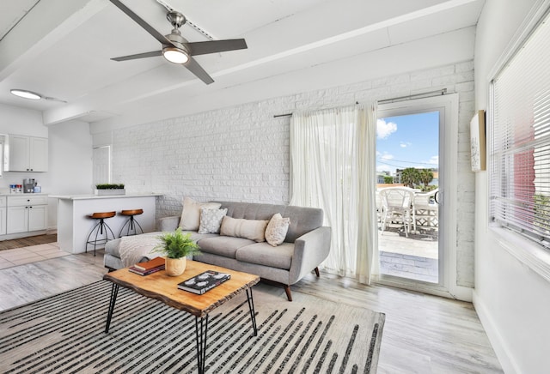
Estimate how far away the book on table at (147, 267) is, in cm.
210.0
